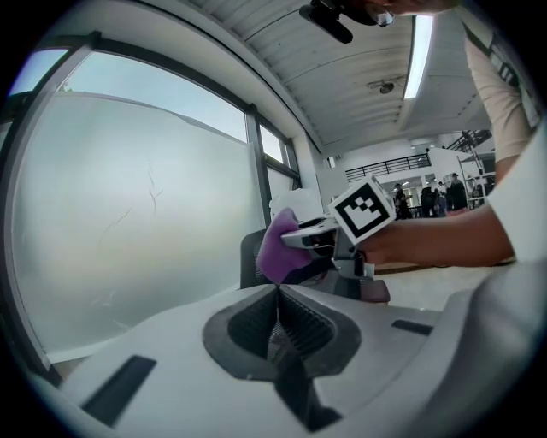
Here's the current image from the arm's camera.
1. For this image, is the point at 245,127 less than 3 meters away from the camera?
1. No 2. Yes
2
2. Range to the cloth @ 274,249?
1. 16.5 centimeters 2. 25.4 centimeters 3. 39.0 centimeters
2
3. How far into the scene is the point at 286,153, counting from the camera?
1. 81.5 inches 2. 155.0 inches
1
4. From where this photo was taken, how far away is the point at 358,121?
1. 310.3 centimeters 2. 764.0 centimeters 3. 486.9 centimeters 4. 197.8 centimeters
4
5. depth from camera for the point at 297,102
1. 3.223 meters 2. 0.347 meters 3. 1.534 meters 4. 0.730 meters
3
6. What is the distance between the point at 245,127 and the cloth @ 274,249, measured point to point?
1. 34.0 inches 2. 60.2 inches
2
